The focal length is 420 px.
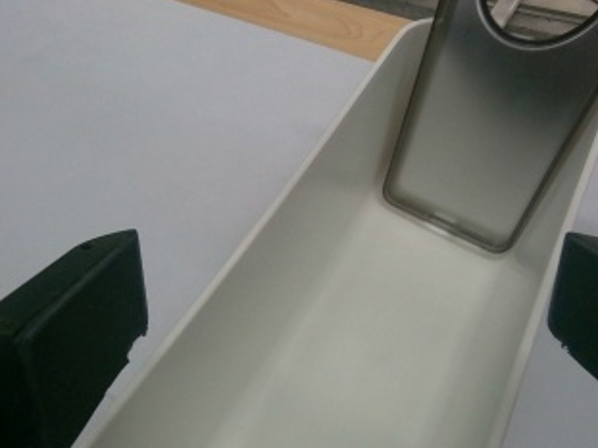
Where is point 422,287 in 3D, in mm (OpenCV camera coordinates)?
(68, 35, 229)

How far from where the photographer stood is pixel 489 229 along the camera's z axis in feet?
0.758

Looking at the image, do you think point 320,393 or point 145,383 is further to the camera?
point 320,393

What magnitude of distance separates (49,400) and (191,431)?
0.129 metres

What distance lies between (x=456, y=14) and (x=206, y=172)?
182 millimetres

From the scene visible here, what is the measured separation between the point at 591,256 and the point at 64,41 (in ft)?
1.517

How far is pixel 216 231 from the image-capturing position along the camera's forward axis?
0.266 metres

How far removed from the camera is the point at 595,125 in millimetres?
169

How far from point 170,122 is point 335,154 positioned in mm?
190

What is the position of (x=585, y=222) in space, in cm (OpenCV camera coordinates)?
(17.2, -0.1, 24.6)

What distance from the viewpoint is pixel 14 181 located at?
1.002 feet

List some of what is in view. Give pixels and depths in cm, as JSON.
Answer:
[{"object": "bin", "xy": [323, 312], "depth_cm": 22.5}, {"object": "case", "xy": [495, 139], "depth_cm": 20.9}]

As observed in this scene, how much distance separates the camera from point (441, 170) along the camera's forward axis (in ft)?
0.764

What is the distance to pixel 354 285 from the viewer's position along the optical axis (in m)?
0.232

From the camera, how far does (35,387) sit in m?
0.059

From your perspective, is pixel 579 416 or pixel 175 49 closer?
pixel 579 416

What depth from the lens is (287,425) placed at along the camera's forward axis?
0.647 ft

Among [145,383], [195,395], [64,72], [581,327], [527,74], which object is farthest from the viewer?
[64,72]
